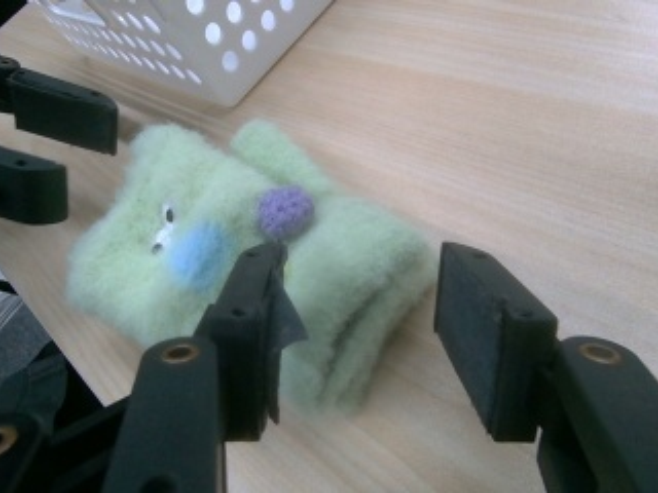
Q: I need the actual distance from pixel (70, 358) to pixel (652, 226), not the on-screen one. (Unit: centimetres) Leave out the unit.
A: 21.8
Q: Pixel (389, 452) and pixel (539, 327): which is further from the camera?
A: pixel (389, 452)
Q: Does the camera see pixel (652, 226) from a shorter distance than pixel (181, 296)?
A: Nope.
